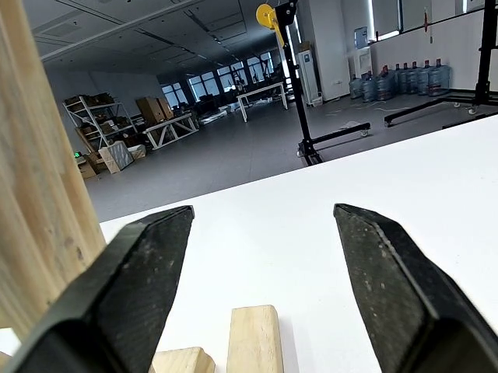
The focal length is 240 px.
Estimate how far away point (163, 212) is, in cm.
8.6
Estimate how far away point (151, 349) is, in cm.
6.9
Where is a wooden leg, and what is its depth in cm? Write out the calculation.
Pixel: (254, 347)
Edge pixels: (229, 339), (279, 339)
Span in pixels = 279 - 229 = 50 px
Physical span: about 3.7 cm
Depth = focal length * physical span / span in pixels = 240 * 3.7 / 50 = 17.8 cm
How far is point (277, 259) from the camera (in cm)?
26.7
